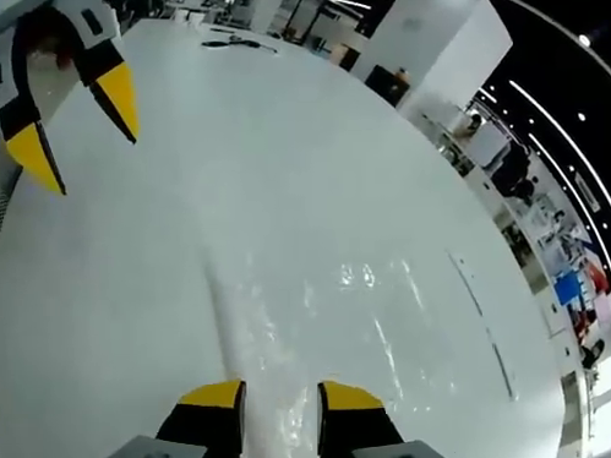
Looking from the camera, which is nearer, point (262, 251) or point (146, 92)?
point (262, 251)

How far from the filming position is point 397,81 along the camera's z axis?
199.8cm

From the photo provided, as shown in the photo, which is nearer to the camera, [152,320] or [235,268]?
[152,320]

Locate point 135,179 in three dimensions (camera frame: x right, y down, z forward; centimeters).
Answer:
(-15.4, -5.0, 19.8)

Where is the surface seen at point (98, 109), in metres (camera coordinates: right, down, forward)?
(-0.267, -0.173, 0.235)

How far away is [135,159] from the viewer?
0.212 meters

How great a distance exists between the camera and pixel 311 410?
144mm

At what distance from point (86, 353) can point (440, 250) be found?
1.486 ft

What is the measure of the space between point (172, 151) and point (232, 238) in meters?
0.129

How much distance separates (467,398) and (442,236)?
0.921ft

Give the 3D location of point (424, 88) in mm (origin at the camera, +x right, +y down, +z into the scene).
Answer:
(1144, -1347, 2000)

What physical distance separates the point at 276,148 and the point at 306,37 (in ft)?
20.001

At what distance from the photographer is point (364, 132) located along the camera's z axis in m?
0.566

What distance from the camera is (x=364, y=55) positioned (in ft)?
7.715

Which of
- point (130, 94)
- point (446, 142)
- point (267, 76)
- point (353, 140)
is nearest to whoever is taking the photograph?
point (130, 94)

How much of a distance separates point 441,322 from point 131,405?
0.319m

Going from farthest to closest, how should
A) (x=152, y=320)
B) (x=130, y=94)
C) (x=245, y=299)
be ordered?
(x=245, y=299) → (x=152, y=320) → (x=130, y=94)

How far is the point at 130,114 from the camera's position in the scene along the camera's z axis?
112 mm

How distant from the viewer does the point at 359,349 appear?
0.639 ft

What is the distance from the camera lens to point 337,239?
0.269m

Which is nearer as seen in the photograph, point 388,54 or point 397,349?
point 397,349

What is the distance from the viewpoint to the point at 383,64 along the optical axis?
2.187 meters

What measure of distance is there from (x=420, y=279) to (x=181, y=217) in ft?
0.917
